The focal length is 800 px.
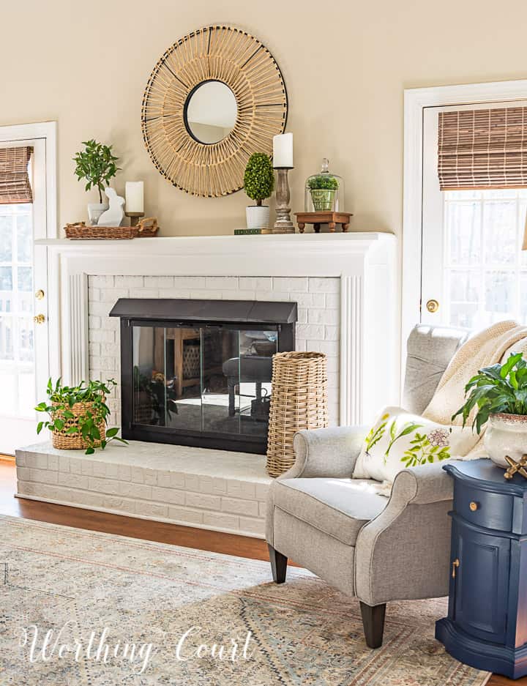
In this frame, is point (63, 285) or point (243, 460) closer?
point (243, 460)

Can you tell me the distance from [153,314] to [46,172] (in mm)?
1251

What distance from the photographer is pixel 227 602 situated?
9.57ft

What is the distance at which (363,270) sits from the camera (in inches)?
149

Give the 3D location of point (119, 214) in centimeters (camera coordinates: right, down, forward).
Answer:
(-81, -72, 446)

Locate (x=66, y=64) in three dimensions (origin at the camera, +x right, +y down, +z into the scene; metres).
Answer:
(-1.15, -1.63, 4.68)

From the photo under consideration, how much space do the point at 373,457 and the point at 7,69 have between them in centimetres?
344

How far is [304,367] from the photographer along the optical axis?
142 inches

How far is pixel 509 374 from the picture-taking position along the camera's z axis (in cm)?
248

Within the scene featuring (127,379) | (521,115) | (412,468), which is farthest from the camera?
(127,379)

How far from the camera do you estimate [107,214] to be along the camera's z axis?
448cm

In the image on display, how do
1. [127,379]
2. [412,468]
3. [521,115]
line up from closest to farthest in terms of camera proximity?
[412,468] → [521,115] → [127,379]

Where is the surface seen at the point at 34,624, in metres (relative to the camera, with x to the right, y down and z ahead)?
(-0.78, 0.96, 2.73)

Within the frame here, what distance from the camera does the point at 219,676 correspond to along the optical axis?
241 centimetres

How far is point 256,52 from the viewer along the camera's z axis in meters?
4.11

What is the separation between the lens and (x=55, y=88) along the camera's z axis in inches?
186

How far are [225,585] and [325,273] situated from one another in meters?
1.58

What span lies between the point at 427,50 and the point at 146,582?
106 inches

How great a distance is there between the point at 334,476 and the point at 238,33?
240 cm

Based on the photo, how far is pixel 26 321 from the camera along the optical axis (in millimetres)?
5043

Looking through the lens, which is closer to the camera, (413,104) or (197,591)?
(197,591)

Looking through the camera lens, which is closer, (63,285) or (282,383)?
(282,383)

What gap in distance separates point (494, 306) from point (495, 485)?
1.59m
